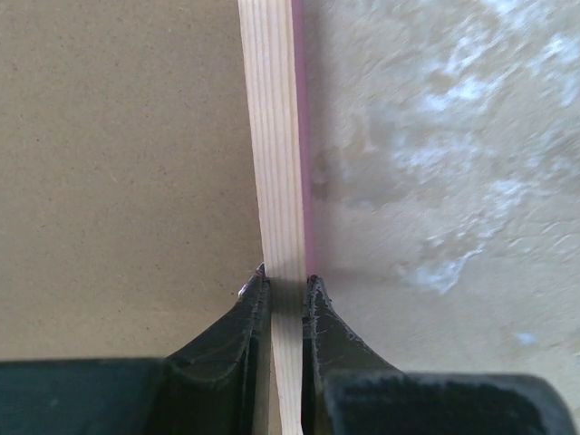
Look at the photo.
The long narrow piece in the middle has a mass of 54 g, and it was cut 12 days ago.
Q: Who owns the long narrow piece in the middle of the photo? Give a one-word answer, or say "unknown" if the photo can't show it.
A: Unknown
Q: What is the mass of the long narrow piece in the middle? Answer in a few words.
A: 54 g
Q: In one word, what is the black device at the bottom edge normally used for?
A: Gripping
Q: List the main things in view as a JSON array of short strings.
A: ["black gripper", "light wooden strip", "flat brown panel", "pale blotchy surface"]
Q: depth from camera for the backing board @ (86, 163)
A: It's about 15.7 cm away.
